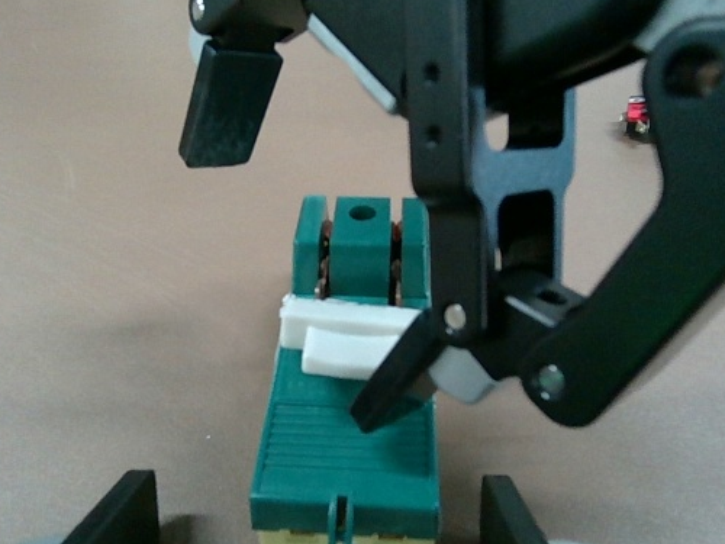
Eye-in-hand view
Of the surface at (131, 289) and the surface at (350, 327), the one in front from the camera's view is the surface at (350, 327).
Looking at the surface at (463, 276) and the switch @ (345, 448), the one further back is the switch @ (345, 448).
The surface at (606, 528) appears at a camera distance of 5.9 inches.
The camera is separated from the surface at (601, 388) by 3.5 inches.
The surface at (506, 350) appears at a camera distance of 4.2 inches.
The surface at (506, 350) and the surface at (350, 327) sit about 1.9 inches from each other.
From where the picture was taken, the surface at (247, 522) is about 5.9 inches away.
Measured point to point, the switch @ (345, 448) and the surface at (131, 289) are 5.2 inches apart.
